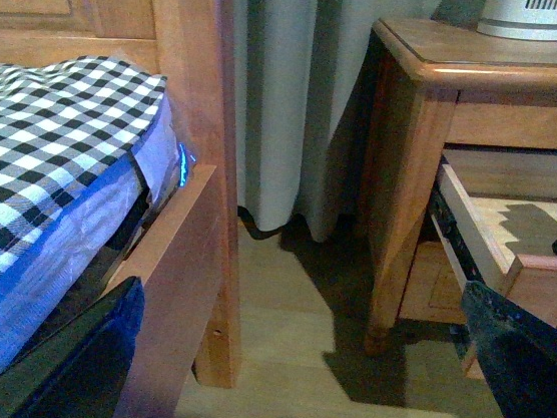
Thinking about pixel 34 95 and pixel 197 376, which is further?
pixel 197 376

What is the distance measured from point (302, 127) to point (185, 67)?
0.491 meters

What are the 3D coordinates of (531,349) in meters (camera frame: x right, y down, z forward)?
(0.050, 0.028, 0.079)

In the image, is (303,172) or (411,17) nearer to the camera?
(411,17)

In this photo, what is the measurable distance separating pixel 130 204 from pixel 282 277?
59.5cm

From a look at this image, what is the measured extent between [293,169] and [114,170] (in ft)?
2.096

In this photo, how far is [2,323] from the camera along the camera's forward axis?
17.6cm

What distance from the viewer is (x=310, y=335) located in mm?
715

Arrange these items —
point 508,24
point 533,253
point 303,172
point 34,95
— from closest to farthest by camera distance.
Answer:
point 34,95, point 533,253, point 508,24, point 303,172

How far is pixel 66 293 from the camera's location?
0.215 m

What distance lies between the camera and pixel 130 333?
9.3cm

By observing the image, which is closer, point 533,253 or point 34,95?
point 34,95

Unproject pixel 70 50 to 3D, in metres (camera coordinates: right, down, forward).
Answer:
(-0.200, -0.153, 0.376)

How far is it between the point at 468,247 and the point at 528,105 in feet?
0.602

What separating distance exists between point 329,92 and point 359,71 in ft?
0.222

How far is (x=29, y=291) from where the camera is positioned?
0.191m

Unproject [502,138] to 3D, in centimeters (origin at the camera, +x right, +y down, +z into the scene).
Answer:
(25.1, -7.9, 45.4)

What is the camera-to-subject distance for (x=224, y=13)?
14.18 inches

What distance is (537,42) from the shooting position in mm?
525

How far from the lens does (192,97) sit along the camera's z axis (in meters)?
0.377

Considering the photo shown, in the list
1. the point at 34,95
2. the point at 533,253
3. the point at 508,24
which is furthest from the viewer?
the point at 508,24

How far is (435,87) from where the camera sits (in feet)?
1.398

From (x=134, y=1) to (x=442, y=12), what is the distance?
0.595 meters
